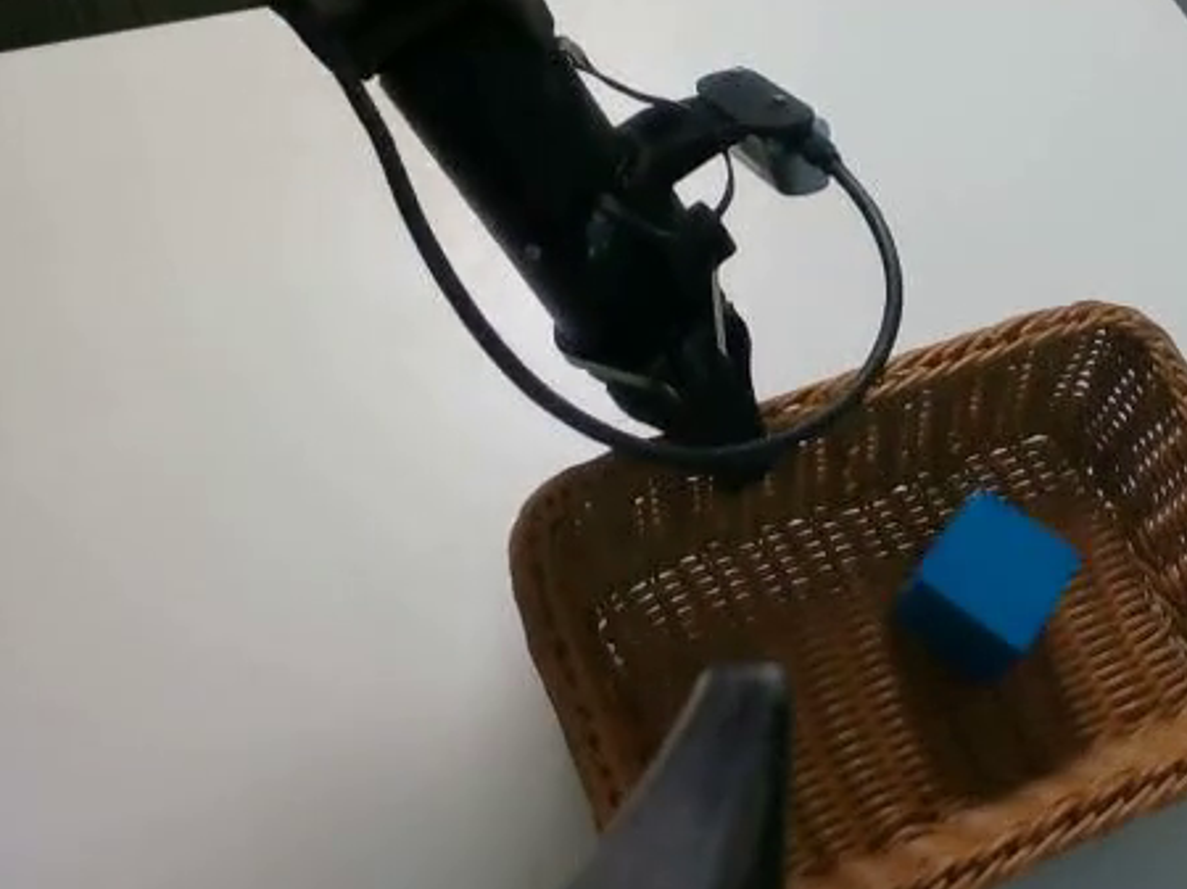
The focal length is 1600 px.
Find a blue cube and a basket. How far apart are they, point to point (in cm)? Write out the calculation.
Blue cube: pixel (982, 594), depth ≈ 63.6 cm
Basket: pixel (1183, 663), depth ≈ 69.8 cm
Gap across the image ≈ 10.0 cm
Depth gap = 69.8 − 63.6 = 6.2 cm
Straight-line distance = √(gap across the image² + depth gap²) = √(10.0² + 6.2²) = 11.8 cm
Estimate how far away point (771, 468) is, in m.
0.674
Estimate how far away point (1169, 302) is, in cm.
83.2
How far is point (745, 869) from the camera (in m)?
0.082
